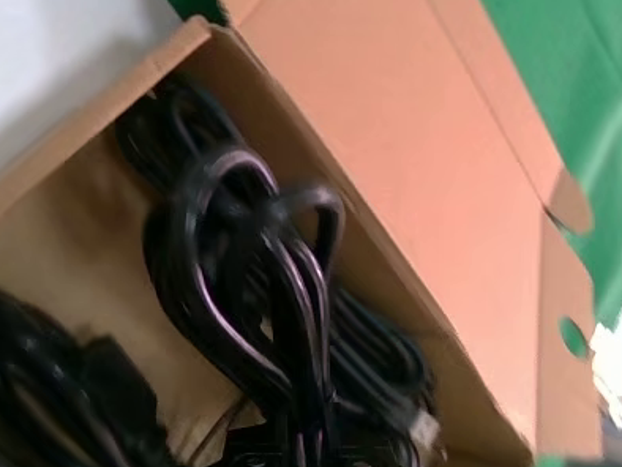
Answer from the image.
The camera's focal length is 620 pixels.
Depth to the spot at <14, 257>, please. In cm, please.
19.9 cm

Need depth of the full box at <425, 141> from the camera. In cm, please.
29.0 cm

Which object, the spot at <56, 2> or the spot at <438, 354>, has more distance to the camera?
the spot at <438, 354>

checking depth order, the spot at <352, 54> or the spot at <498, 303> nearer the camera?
the spot at <352, 54>

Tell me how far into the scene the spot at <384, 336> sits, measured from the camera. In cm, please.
24.1 cm

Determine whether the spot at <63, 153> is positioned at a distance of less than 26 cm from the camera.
yes

